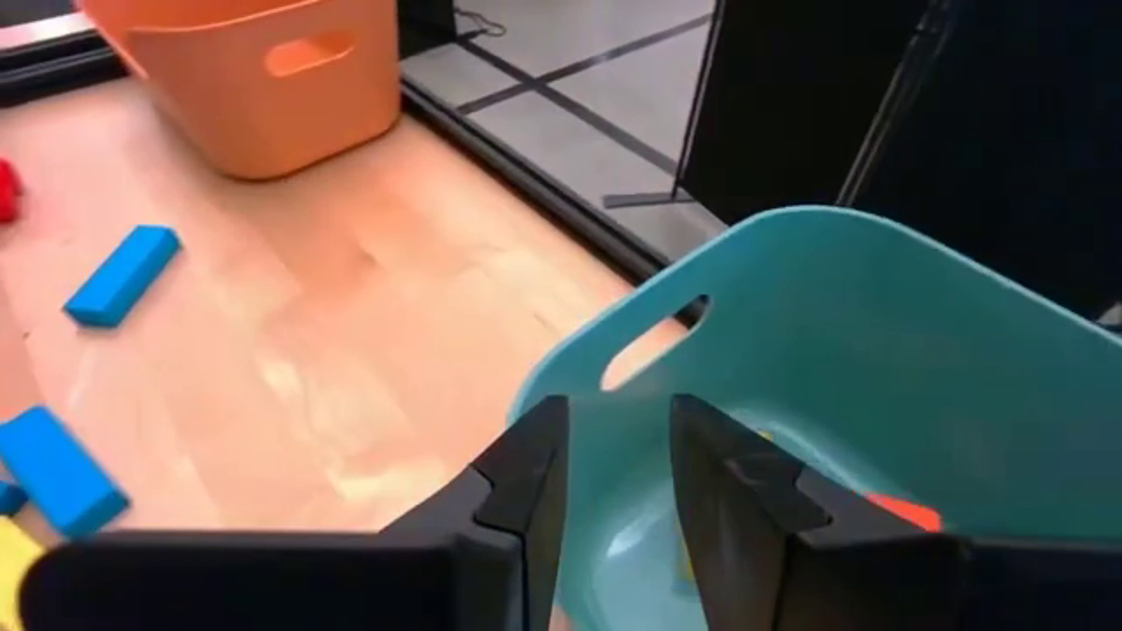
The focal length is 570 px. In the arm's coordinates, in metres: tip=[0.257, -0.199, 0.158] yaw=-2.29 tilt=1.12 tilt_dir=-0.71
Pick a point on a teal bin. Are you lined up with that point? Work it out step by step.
Teal bin: at (842, 298)
Where the gripper would land if lowered straight down: below the picture
Error right in the picture: about 0.106 m
Error up in the picture: about 0.111 m
Picture right, in the arm's axes = (cos(yaw), sin(yaw)) = (cos(-2.29), sin(-2.29)) = (-0.659, -0.752)
Picture up, in the arm's axes = (-sin(yaw), cos(yaw)) = (0.752, -0.659)
Move = error right * picture right + error up * picture up = 0.106 * (-0.659, -0.752) + 0.111 * (0.752, -0.659) = (0.014, -0.153) m
New position = tip + move = (0.257, -0.199) + (0.014, -0.153) = (0.271, -0.352) m
Distance to move = sqrt(0.014^2 + (-0.153)^2) = 0.154 m
Lined up (within 0.02 m)? 0.154 >= 0.02, so no
